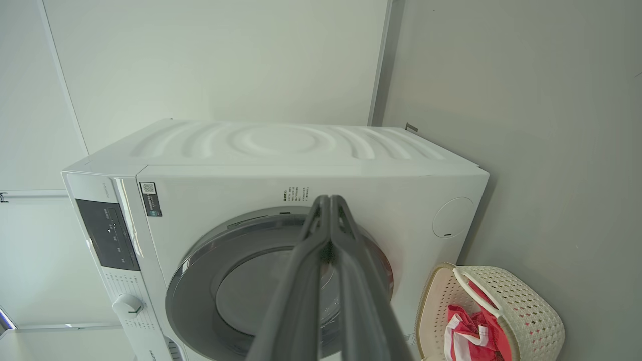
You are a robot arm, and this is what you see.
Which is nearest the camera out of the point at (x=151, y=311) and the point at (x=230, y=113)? point at (x=151, y=311)
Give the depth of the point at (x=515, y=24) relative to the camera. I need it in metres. 0.486
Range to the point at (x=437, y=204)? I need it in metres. 0.469
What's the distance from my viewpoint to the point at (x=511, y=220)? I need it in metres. 0.498
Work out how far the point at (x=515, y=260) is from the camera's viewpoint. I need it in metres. 0.484
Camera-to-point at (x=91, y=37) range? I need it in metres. 0.777
